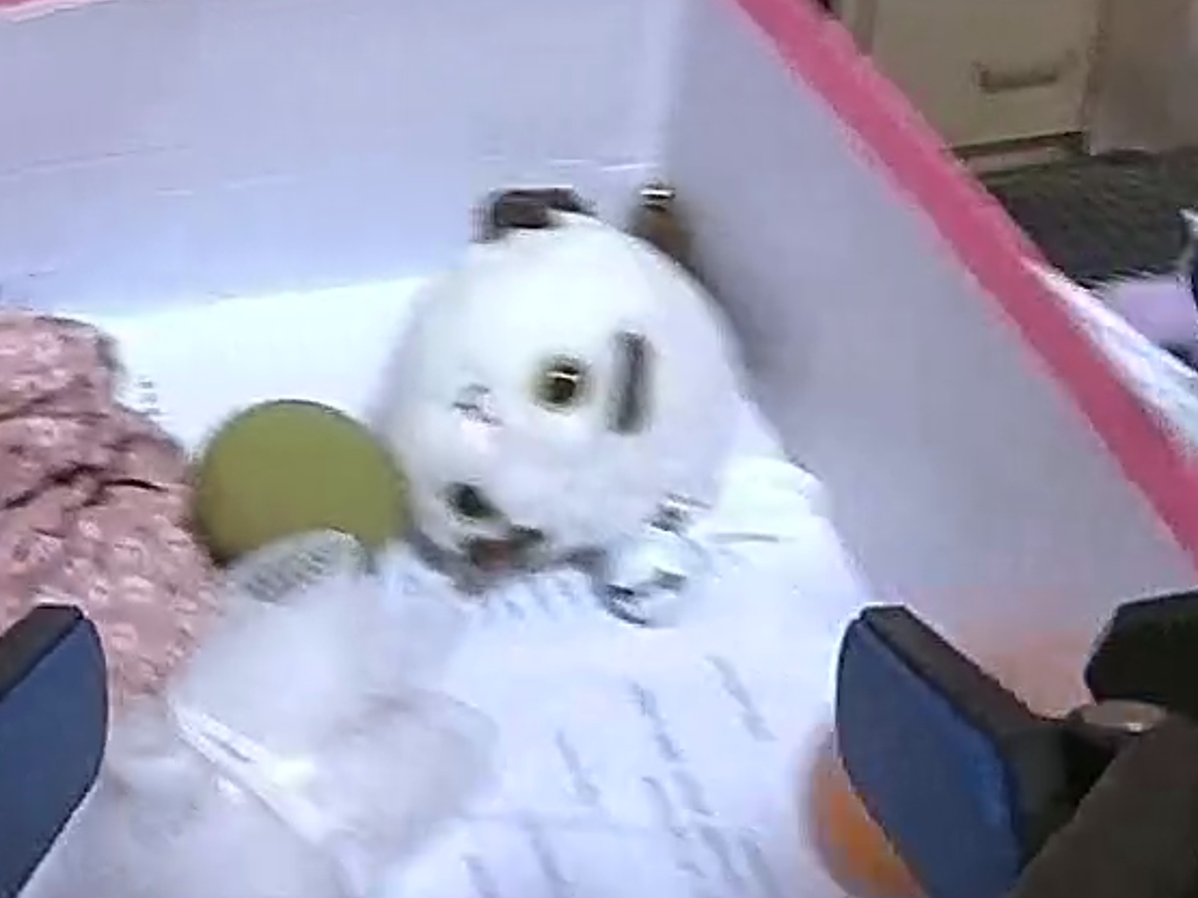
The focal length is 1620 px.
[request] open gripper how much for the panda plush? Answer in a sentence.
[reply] In reality, the panda plush is 0.076m wide.
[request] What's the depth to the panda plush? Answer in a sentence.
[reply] Judging by eye, the panda plush is 0.324m from the camera.
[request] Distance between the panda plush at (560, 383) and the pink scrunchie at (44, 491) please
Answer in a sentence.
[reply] The straight-line distance between the panda plush at (560, 383) and the pink scrunchie at (44, 491) is 0.105m.
